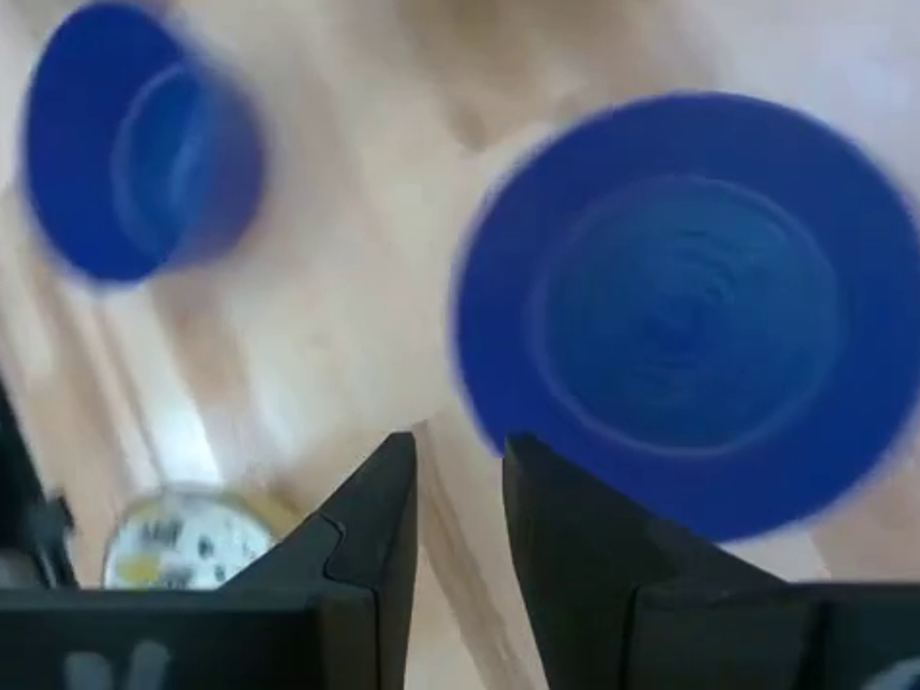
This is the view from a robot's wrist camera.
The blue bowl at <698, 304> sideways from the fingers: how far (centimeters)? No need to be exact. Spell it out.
eight centimetres right
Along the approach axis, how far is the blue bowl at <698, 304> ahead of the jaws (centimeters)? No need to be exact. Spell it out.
ten centimetres
